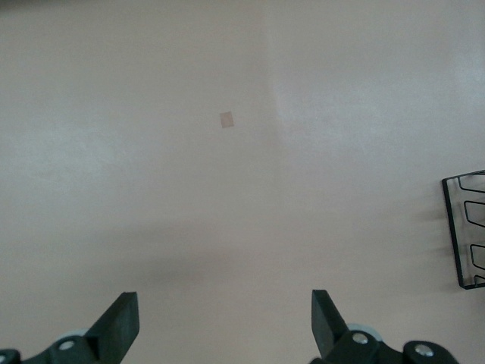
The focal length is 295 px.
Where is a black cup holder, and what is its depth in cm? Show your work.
Pixel: (467, 231)
Edges: (463, 174), (463, 288)
Size in pixels = 288 - 174 = 114 px
Physical size ≈ 22.8 cm
Distance = focal length * physical size / size in pixels = 295 * 22.8 / 114 = 59.0 cm
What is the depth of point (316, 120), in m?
0.575
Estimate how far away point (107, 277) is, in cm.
60.5
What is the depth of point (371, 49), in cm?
56.4
